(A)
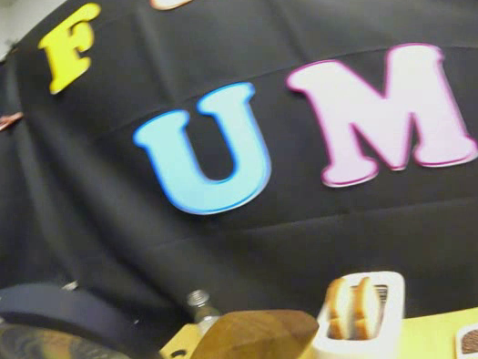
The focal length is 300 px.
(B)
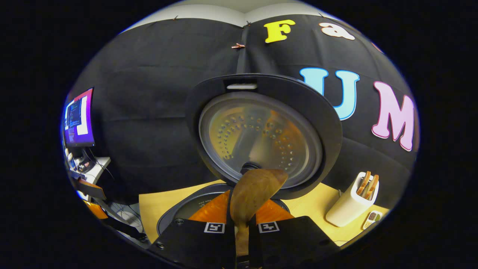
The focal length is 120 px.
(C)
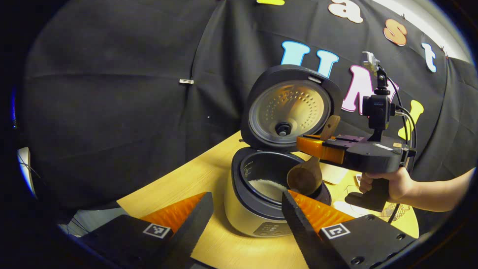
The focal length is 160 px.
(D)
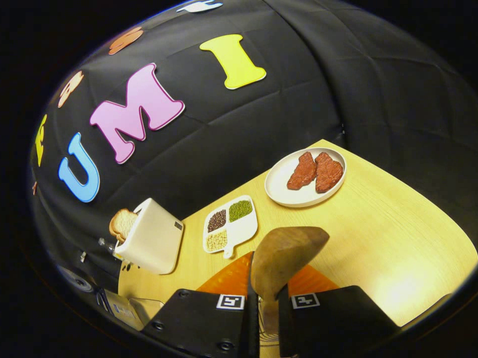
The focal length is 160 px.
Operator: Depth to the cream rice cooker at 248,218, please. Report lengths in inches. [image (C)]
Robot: Approximately 9.8 in
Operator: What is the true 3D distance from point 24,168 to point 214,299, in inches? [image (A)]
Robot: Approximately 32.4 in
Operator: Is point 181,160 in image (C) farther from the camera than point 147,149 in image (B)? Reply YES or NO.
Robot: YES
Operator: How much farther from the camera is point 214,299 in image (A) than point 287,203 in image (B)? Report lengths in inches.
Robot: 13.1 in
